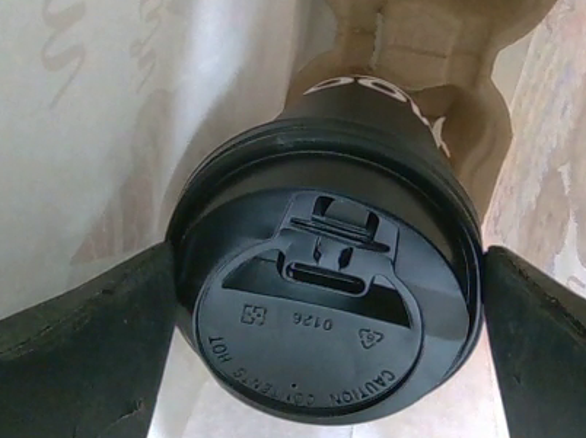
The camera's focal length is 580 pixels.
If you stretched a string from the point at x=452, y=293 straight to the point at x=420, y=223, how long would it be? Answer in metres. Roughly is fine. About 0.02 metres.
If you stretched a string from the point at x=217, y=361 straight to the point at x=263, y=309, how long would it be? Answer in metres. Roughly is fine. About 0.02 metres.
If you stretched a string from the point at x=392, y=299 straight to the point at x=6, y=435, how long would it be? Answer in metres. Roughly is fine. About 0.08 metres.
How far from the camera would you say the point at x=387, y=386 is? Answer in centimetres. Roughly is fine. 14 centimetres or so.
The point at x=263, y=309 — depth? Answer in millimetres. It's about 140 millimetres away.
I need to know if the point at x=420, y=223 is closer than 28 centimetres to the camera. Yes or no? Yes
